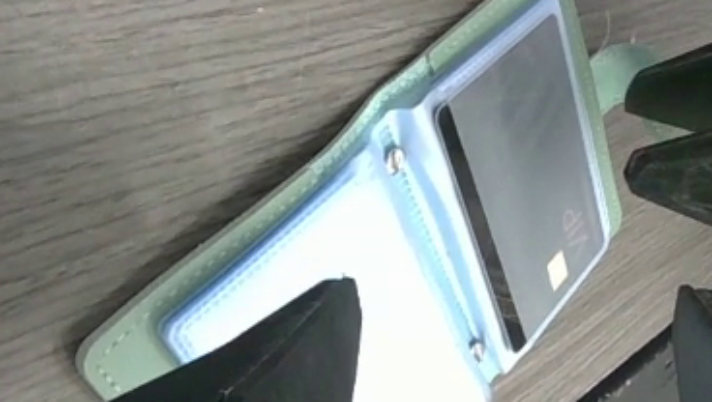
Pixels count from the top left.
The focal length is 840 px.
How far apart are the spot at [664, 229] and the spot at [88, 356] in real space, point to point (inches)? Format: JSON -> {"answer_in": 9}
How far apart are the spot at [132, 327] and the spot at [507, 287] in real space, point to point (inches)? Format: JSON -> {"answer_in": 4}
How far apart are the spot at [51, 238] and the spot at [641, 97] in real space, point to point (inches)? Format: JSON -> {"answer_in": 6}
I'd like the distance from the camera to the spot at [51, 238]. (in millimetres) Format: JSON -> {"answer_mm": 157}
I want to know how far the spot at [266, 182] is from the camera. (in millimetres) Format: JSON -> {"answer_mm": 185}
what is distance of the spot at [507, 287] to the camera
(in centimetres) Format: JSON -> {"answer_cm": 23}
